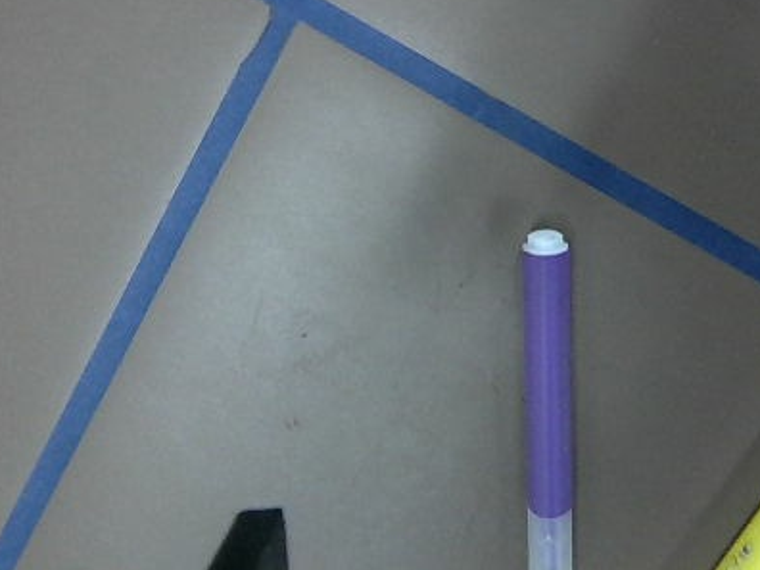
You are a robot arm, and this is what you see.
How far off is the purple pen seen at x=547, y=260 from the hand's fingertips?
(a) 13.6 centimetres
(b) 19.2 centimetres

(a) 13.6 centimetres

